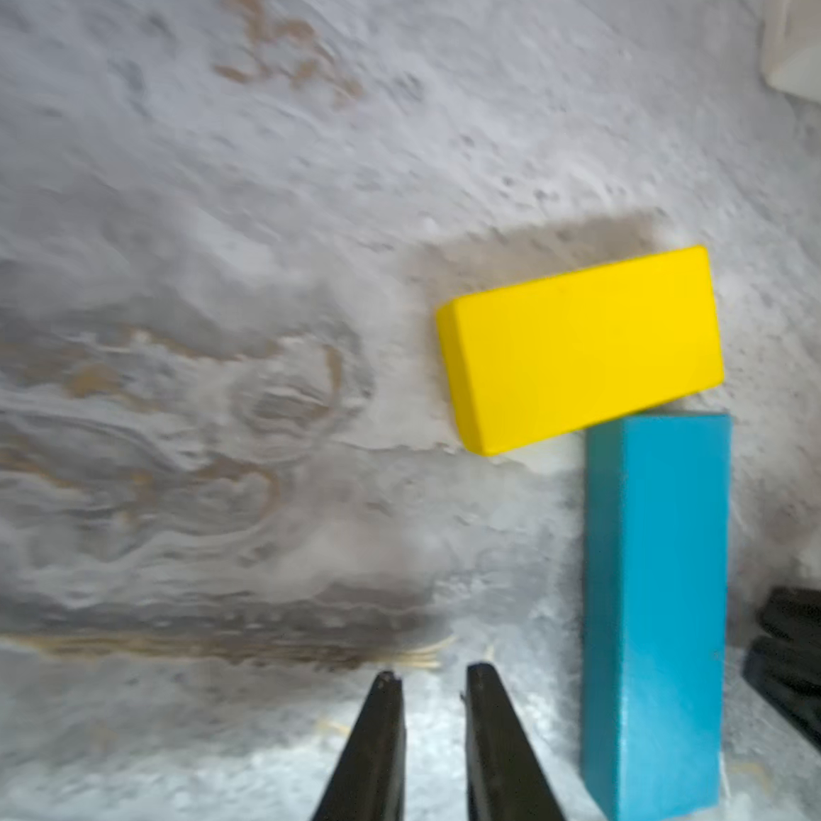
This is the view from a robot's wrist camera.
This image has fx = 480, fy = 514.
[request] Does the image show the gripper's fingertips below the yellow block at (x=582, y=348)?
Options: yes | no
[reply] yes
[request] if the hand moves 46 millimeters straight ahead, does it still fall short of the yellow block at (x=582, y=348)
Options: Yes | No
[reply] No
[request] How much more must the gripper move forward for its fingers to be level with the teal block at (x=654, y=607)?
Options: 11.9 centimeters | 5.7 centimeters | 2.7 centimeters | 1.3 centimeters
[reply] 1.3 centimeters
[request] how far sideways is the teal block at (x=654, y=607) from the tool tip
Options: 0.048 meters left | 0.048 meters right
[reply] 0.048 meters right
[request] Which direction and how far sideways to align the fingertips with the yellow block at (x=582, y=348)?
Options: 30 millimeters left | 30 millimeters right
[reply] 30 millimeters right
